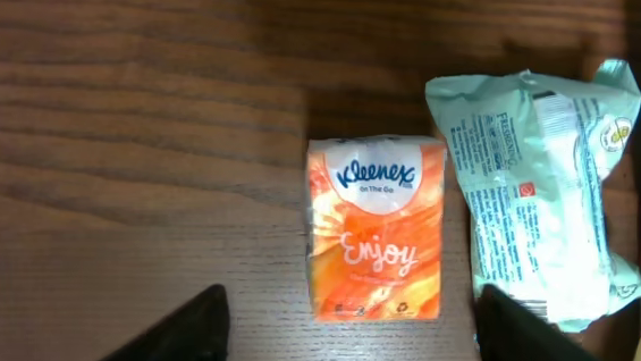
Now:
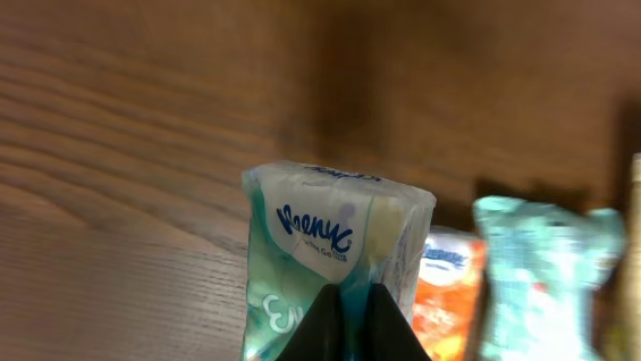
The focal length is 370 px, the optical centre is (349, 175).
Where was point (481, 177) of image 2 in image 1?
[430, 54]
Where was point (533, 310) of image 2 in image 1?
[524, 222]
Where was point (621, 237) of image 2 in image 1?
[637, 97]
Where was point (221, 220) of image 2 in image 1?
[102, 186]
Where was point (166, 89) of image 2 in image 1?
out of view
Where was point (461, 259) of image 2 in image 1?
[407, 172]
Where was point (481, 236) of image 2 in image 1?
[436, 135]
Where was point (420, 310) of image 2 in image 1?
[367, 250]
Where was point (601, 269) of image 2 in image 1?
[612, 146]
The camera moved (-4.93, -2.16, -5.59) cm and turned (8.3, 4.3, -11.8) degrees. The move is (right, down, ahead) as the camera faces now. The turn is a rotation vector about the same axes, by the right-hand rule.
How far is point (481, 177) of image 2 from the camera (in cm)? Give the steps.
Same point in image 1: (430, 54)
Lens distortion: small
With the camera's turn undone = (430, 54) rotated by (-8.3, -4.3, 11.8) degrees = (416, 127)
Parallax in x = 416 - 481 = -65 px
Pixels from centre = 416 - 349 = 67 px
Depth = (focal length * move right - pixels from centre * move ahead) / parallax = (370 * (-4.93) - 67 * (-5.59)) / (-65) = (-1824.1 - (-374.53)) / (-65) = -1449.57 / (-65) = 22.3 cm
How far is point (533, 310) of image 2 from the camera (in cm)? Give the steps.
Same point in image 1: (524, 222)
Lens distortion: small
With the camera's turn undone = (524, 222) rotated by (-8.3, -4.3, 11.8) degrees = (478, 308)
Parallax in x = 478 - 533 = -55 px
Pixels from centre = 478 - 349 = 129 px
Depth = (focal length * move right - pixels from centre * move ahead) / parallax = (370 * (-4.93) - 129 * (-5.59)) / (-55) = (-1824.1 - (-721.11)) / (-55) = -1102.99 / (-55) = 20.1 cm
